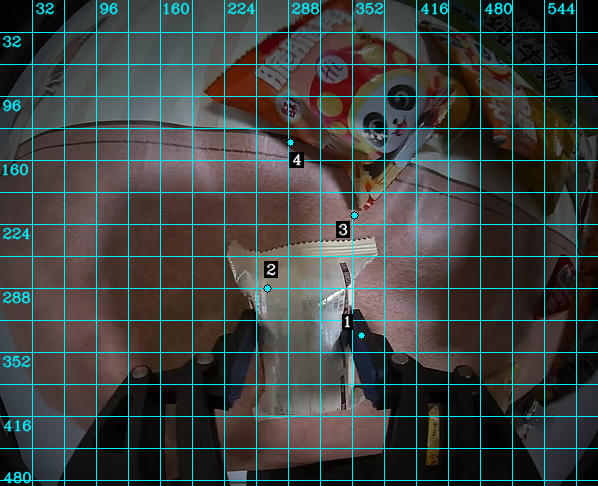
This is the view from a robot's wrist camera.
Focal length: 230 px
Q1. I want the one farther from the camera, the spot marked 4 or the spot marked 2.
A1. spot marked 4

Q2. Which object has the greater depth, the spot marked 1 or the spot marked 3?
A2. spot marked 3

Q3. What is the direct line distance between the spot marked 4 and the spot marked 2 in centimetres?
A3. 8.4

